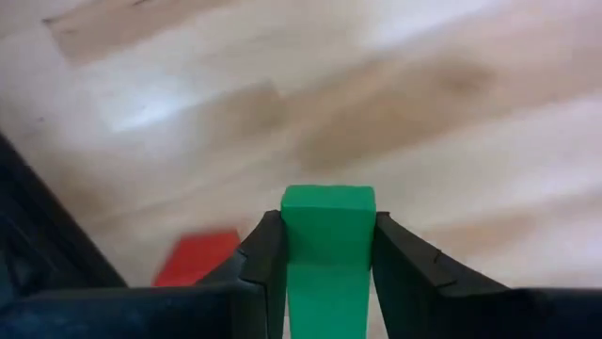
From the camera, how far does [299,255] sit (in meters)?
0.10

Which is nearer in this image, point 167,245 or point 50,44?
point 50,44

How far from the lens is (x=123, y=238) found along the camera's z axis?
15.0 cm

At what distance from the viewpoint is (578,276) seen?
154 millimetres

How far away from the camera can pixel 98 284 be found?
5.75 inches

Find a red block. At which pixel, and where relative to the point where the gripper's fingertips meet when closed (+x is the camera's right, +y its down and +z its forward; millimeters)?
[195,258], offset (-57, 18, 21)

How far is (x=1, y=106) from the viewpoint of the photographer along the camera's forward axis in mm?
121

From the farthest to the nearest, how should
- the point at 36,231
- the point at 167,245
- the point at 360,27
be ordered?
the point at 167,245 → the point at 36,231 → the point at 360,27

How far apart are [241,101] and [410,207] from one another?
87mm

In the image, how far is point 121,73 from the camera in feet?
0.37

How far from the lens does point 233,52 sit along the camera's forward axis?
10.9 centimetres

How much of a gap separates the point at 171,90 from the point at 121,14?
0.03 m

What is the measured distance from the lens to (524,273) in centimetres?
15.4

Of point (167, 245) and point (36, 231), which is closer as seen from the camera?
point (36, 231)

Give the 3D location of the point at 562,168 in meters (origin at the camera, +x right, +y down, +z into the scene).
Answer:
(0.109, -0.002, 0.127)

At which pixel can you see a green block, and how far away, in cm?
[326, 247], 9.8 cm

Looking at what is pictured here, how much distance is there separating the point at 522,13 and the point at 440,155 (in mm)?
55

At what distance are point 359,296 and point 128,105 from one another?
11.3cm

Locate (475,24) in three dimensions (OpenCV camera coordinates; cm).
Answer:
(5.9, -5.1, 10.3)
